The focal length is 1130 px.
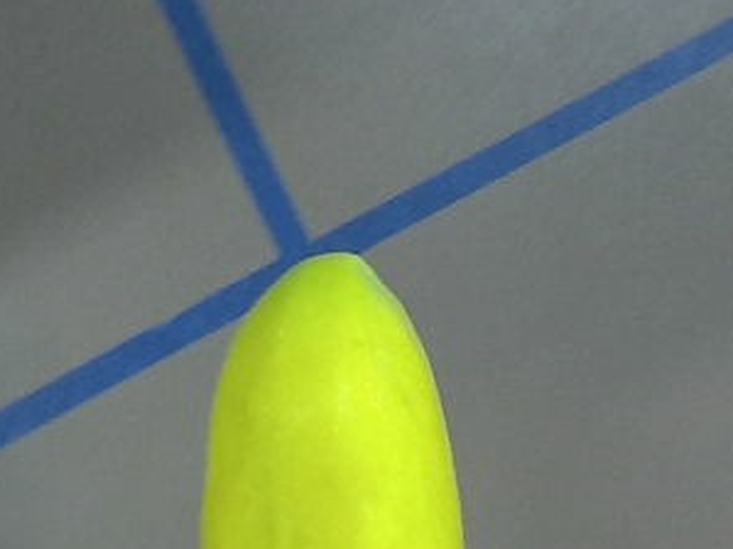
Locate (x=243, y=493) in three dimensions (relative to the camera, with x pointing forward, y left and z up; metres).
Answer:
(0.159, 0.017, -0.031)

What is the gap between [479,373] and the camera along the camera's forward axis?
35.1 centimetres

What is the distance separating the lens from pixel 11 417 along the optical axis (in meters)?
0.317

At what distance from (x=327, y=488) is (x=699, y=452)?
245 mm

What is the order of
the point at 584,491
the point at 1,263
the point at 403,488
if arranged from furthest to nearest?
the point at 584,491, the point at 1,263, the point at 403,488

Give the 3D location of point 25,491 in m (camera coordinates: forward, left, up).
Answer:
(0.319, 0.099, -0.063)

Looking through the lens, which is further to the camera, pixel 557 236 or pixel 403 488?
pixel 557 236

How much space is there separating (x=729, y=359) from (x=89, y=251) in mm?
204

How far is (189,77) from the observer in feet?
1.056

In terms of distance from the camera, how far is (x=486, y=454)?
353 millimetres

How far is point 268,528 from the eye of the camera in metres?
0.154

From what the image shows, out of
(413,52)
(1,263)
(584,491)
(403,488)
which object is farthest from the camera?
(584,491)

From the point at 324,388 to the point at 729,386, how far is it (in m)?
0.242

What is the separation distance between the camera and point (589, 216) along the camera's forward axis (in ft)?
1.165

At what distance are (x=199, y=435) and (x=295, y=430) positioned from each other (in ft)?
0.579

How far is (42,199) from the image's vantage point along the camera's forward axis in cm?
31.4

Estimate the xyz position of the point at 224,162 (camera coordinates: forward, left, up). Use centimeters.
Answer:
(32.6, 4.1, 3.2)

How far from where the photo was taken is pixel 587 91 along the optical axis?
13.84 inches

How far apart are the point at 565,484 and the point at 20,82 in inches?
8.06

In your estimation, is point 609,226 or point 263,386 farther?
point 609,226

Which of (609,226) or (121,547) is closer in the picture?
(121,547)

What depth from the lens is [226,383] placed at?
17.8 cm

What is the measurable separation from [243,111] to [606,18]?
0.113 meters
